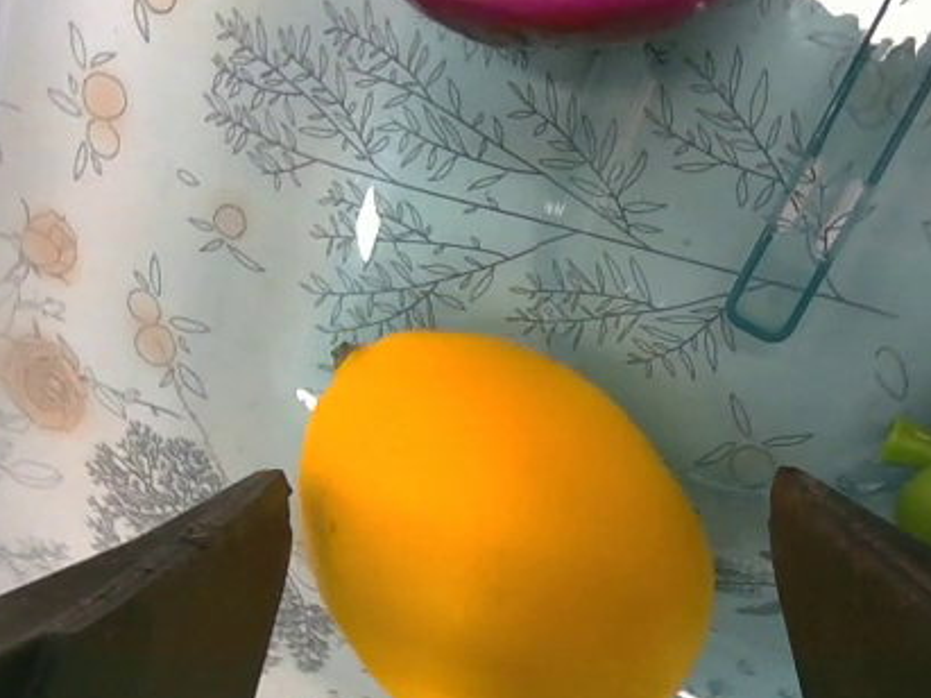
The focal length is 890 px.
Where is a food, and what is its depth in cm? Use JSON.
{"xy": [515, 567], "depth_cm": 13.7}
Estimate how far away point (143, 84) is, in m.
0.21
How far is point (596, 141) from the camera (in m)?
0.18
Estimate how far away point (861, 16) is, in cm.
15.5
